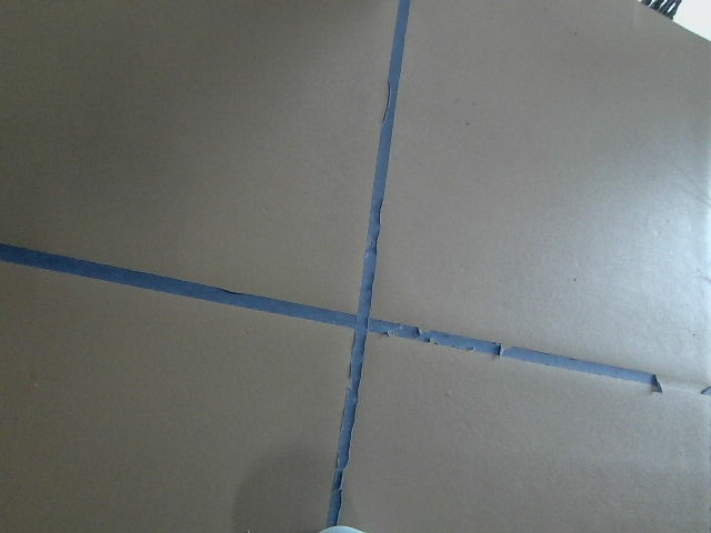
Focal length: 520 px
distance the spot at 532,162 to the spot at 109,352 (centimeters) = 37.6
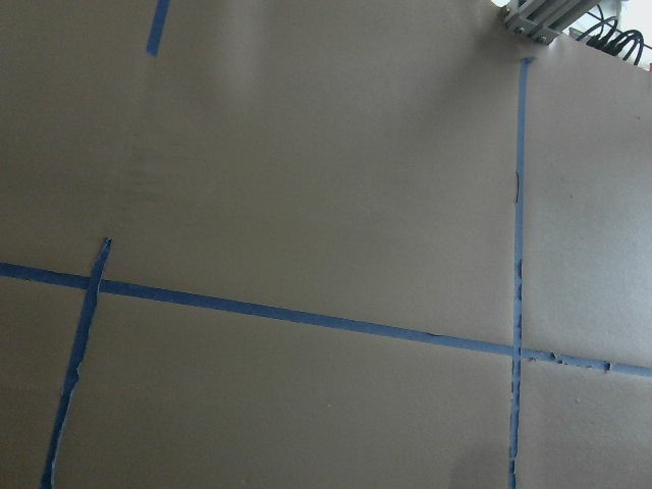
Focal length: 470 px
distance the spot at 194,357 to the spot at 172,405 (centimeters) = 4.0
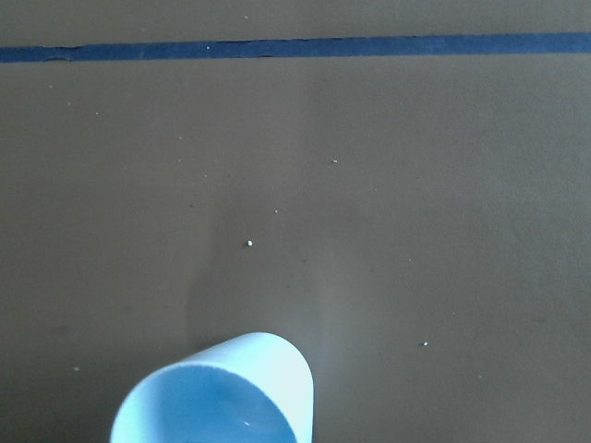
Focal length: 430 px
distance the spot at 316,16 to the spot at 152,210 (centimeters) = 14.5
